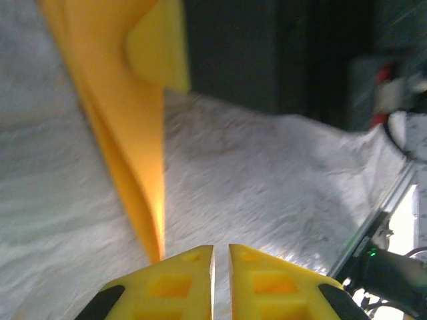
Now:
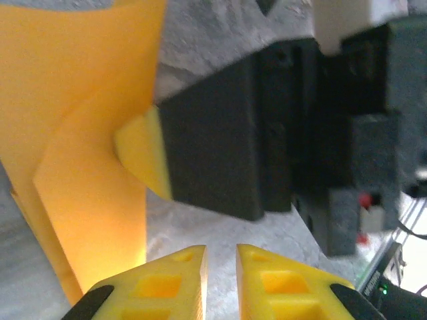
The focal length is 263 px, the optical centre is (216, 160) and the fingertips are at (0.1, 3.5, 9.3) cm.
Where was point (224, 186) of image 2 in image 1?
[243, 76]
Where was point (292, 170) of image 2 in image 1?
[308, 73]
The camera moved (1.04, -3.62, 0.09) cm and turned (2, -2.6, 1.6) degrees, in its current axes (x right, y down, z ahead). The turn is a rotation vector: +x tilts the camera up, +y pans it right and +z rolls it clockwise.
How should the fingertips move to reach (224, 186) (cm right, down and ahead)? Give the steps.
In image 1: (243, 76)
Lens distortion: small
With the camera's turn undone = (243, 76) rotated by (-2, 2.6, -1.6) degrees = (253, 85)
Shift in y = 85 − 186 = -101 px
Pixels from centre = 85 − 160 = -75 px
Depth = (focal length × move down − pixels from centre × move ahead) / shift = (263 × (-3.62) − (-75) × 0.09) / (-101) = (-952.06 − (-6.75)) / (-101) = -945.31 / (-101) = 9.4 cm
Right of the camera = (x − centre x) × depth / focal length = (224 − 216) × 9.4 / 263 = 0.3 cm
Down from the camera = (y − centre y) × depth / focal length = (186 − 160) × 9.4 / 263 = 0.9 cm
From the fingertips = (right, down, depth) − fingertips = (0.3, 0.9, 9.4) − (0.1, 3.5, 9.3) = (0.2, -2.6, 0.1) cm
If I closed now, would that point be between the fingertips? no
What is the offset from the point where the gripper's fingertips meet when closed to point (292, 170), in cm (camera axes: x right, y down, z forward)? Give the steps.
In image 1: (308, 73)
Lens distortion: small
With the camera's turn undone = (308, 73) rotated by (-2, 2.6, -1.6) degrees = (318, 79)
Shift in y = 79 − 170 = -91 px
Pixels from centre = 79 − 160 = -81 px
Depth = (focal length × move down − pixels from centre × move ahead) / shift = (263 × (-3.62) − (-81) × 0.09) / (-91) = (-952.06 − (-7.29)) / (-91) = -944.77 / (-91) = 10.4 cm
Right of the camera = (x − centre x) × depth / focal length = (292 − 216) × 10.4 / 263 = 3.0 cm
Down from the camera = (y − centre y) × depth / focal length = (170 − 160) × 10.4 / 263 = 0.4 cm
From the fingertips = (right, down, depth) − fingertips = (3.0, 0.4, 10.4) − (0.1, 3.5, 9.3) = (2.9, -3.1, 1.1) cm
If I closed now, would that point be between the fingertips? no
